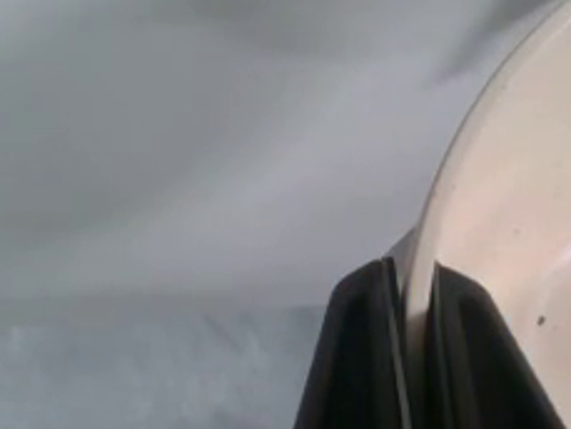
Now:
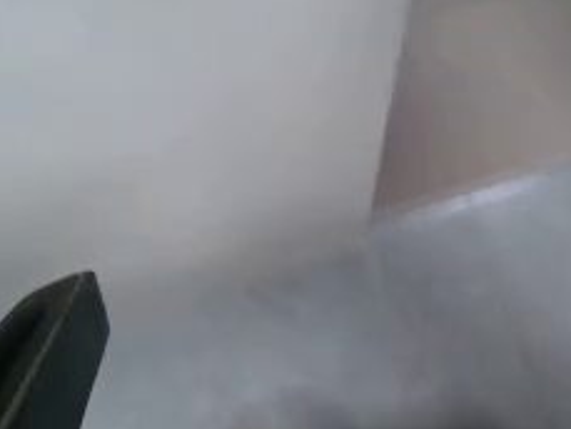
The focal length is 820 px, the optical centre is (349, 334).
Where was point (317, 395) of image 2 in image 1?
[245, 422]
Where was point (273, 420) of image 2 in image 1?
out of view
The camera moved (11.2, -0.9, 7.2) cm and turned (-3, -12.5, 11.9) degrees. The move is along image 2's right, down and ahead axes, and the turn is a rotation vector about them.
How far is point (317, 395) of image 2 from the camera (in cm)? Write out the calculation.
In image 1: (245, 422)
Lens distortion: small
Without the rotation = (245, 422) rotated by (3, 12.5, -11.9) degrees = (439, 380)
Parallax in x = 439 − 317 = 122 px
Pixels from centre = 439 − 349 = 90 px
Depth = (focal length × move right − pixels from centre × move ahead) / parallax = (820 × 11.2 − 90 × 7.2) / 122 = (9184 − 648) / 122 = 8536 / 122 = 70.0 cm
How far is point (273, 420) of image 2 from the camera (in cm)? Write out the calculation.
In image 1: out of view, so can't triangulate
Estimated depth ≈ 68.8 cm
